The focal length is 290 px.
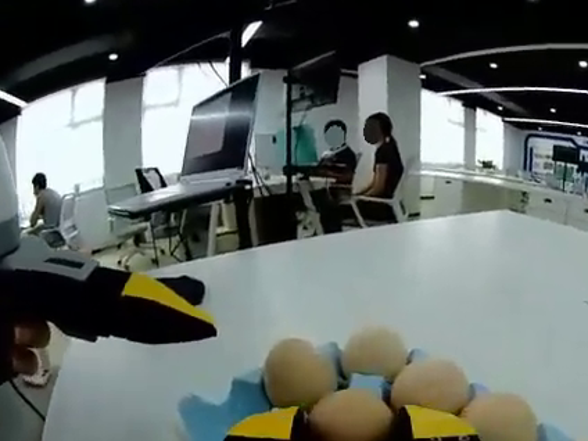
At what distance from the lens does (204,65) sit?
13.153 ft

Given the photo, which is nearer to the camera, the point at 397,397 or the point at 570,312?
the point at 397,397

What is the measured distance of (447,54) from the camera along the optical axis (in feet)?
11.80

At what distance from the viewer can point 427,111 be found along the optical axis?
5.15 m

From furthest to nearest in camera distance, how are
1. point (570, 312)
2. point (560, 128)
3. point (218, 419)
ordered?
point (560, 128)
point (570, 312)
point (218, 419)

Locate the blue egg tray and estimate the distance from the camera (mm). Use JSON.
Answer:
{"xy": [211, 416], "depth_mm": 134}

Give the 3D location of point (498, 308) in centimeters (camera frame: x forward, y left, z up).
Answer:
(25.0, -22.0, -9.0)

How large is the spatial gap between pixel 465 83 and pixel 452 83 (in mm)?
261

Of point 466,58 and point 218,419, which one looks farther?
point 466,58

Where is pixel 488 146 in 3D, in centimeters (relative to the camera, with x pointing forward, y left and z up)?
(505.0, -394.0, 175.8)

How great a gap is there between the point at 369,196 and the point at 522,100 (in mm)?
5347

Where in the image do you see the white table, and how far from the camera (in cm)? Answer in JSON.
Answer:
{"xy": [513, 291], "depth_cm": 28.3}

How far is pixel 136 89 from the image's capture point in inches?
145.81

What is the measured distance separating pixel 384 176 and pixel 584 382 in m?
1.95

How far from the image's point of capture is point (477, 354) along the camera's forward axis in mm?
187

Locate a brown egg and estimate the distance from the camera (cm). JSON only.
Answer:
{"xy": [350, 427], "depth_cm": 8.3}

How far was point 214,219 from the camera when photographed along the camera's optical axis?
1.84 meters

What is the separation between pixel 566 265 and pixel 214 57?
4.79 meters

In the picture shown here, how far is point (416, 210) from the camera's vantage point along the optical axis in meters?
4.15

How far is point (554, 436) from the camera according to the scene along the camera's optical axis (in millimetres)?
65
